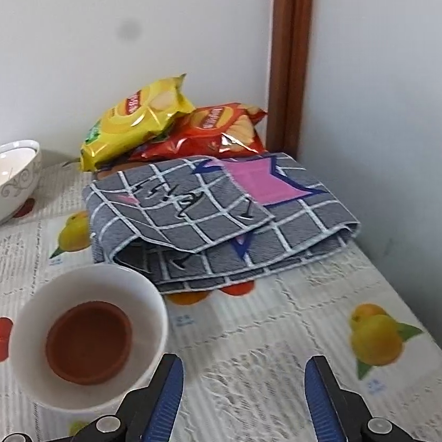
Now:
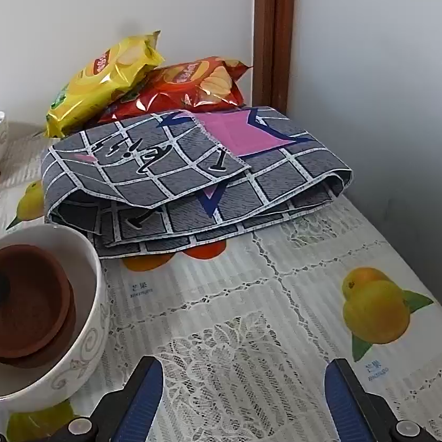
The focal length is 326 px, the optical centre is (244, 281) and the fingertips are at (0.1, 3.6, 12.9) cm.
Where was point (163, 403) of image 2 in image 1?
[210, 412]
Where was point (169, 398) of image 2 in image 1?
[215, 408]
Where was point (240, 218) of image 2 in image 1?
[267, 262]
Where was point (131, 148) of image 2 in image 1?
[169, 193]
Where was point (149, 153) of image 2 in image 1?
[185, 198]
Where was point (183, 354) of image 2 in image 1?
[224, 374]
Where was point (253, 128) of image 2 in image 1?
[274, 179]
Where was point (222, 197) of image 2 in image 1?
[251, 243]
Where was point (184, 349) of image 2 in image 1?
[225, 370]
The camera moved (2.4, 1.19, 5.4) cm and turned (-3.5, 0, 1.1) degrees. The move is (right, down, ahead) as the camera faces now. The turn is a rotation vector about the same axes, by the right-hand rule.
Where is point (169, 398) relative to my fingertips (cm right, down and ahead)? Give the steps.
Match in image 1: (215, 408)
Lens distortion: large, but it mostly cancels out here
Corrected for the turn = (215, 408) rotated by (3.5, 0, -1.1) degrees = (218, 386)
Parallax in x = 218 - 169 = 49 px
Pixels from centre = 218 - 244 = -26 px
Depth = (focal length * move right - pixels from centre * move ahead) / parallax = (326 * 2.4 - (-26) * 5.4) / 49 = (782.4 - (-140.4)) / 49 = 922.8 / 49 = 18.8 cm
Right of the camera ~ -4.6 cm
Down from the camera ~ 7.2 cm
Offset = (right, down, depth) - fingertips = (-4.6, 7.2, 18.8) - (0.1, 3.6, 12.9) = (-4.7, 3.6, 5.9) cm
Between the fingers? no
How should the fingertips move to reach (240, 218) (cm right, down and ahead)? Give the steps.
Match in image 1: (267, 262)
Lens distortion: small
Corrected for the turn = (267, 262) rotated by (3.5, 0, -1.1) degrees = (267, 241)
Parallax in x = 267 - 240 = 27 px
Pixels from centre = 267 - 244 = 23 px
Depth = (focal length * move right - pixels from centre * move ahead) / parallax = (326 * 2.4 - 23 * 5.4) / 27 = (782.4 - 124.2) / 27 = 658.2 / 27 = 24.4 cm
Right of the camera = (x - centre x) * depth / focal length = (240 - 244) * 24.4 / 326 = -0.3 cm
Down from the camera = (y - centre y) * depth / focal length = (218 - 281) * 24.4 / 326 = -4.7 cm
Offset = (right, down, depth) - fingertips = (-0.3, -4.7, 24.4) - (0.1, 3.6, 12.9) = (-0.4, -8.3, 11.5) cm
Between the fingers? no
